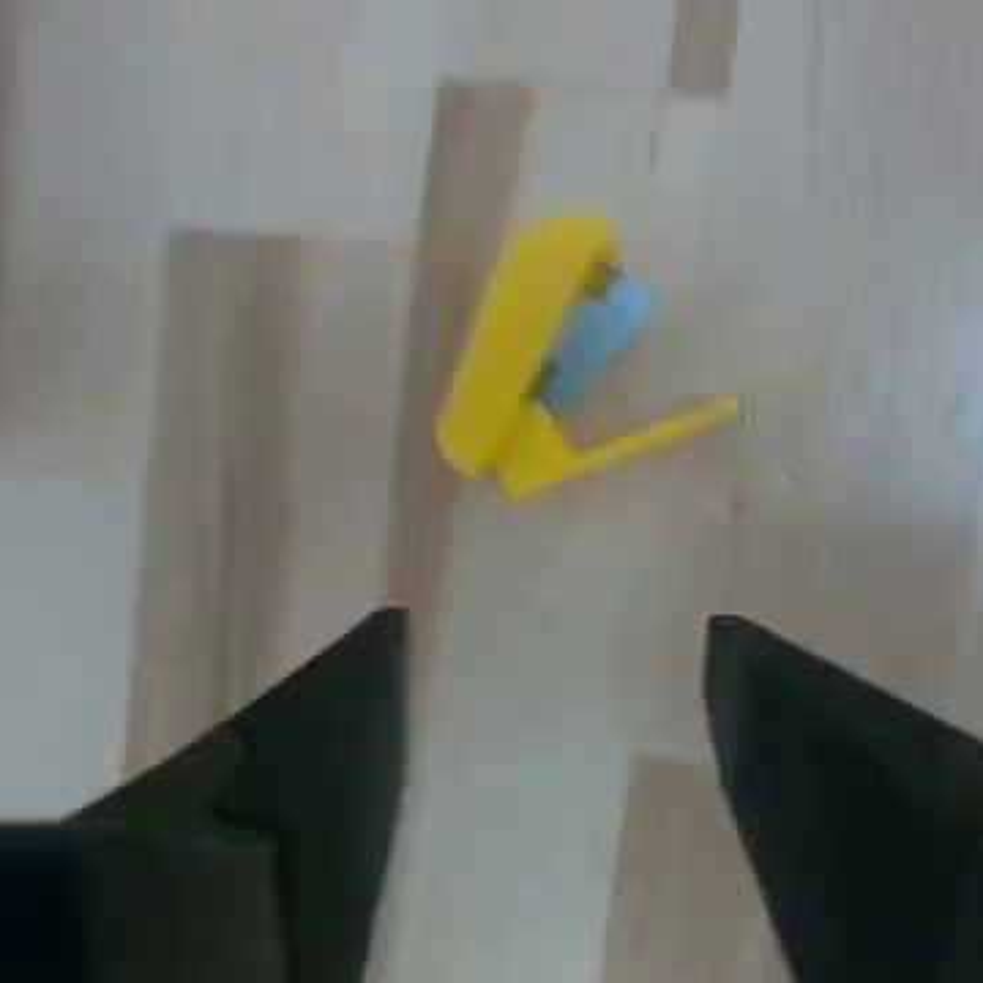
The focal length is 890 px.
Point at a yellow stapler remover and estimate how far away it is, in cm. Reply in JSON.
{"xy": [563, 312], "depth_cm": 12.1}
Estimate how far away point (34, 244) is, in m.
0.153
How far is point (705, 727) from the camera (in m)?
0.137
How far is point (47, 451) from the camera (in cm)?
15.6
